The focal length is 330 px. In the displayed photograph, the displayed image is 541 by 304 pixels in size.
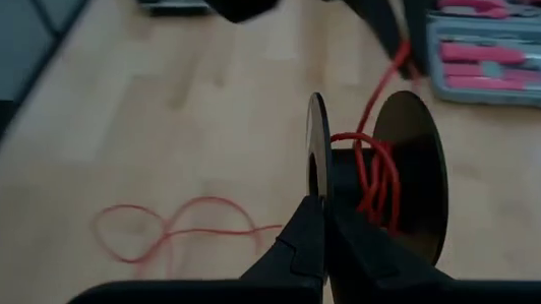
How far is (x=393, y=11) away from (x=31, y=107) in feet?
1.501

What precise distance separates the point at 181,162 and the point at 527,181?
376 mm

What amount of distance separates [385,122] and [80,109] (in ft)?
1.303

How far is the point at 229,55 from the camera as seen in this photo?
1.494ft

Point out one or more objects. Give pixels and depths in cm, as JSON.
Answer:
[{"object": "spool", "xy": [372, 178], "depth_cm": 12.6}]

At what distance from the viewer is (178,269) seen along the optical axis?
0.315 m

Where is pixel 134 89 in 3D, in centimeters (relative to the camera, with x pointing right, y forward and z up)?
(-17.3, 43.5, 7.9)

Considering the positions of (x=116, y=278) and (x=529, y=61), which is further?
(x=529, y=61)

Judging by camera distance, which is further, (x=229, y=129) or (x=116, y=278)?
(x=229, y=129)

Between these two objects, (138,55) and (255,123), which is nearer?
(255,123)

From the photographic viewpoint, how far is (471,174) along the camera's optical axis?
0.340 m

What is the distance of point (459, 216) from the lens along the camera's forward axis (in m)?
0.319

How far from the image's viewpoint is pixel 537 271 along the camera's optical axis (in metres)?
0.286

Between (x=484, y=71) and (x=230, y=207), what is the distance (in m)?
0.344

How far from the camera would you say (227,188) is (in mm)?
354

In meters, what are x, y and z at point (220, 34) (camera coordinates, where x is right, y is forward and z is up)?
(-0.071, 0.478, 0.169)

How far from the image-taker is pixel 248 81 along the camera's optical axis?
1.405 feet

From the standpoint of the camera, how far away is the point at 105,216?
0.349m
